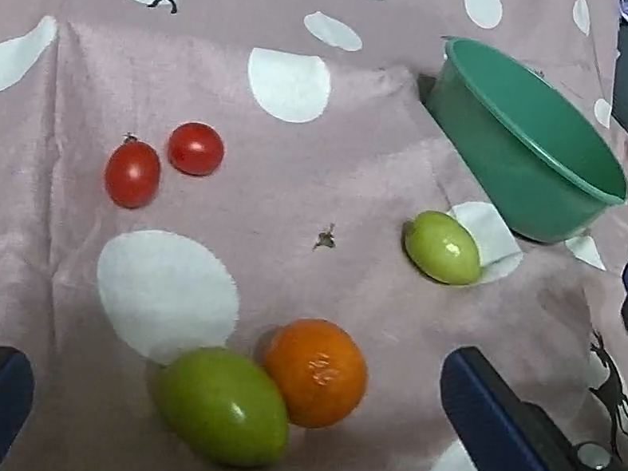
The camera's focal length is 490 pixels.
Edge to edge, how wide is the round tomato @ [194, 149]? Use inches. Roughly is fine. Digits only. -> 1
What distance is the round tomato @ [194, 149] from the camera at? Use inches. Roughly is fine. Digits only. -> 10
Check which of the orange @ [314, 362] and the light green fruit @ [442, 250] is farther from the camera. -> light green fruit
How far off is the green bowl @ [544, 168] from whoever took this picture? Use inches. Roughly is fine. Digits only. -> 11
